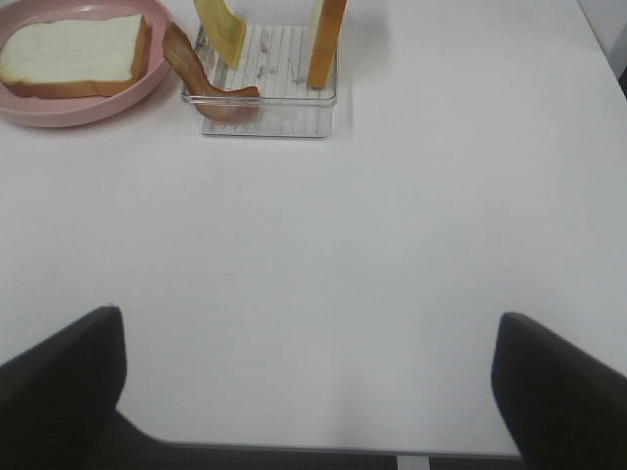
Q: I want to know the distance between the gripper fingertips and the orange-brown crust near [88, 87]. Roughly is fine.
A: 43 cm
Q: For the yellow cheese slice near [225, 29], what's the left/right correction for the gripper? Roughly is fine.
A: 8 cm left
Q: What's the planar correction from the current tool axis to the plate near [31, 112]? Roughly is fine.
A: 24 cm left, then 0 cm up
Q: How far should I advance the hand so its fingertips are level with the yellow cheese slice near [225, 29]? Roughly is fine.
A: 43 cm
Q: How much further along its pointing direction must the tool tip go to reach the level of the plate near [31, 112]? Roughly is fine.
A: 34 cm
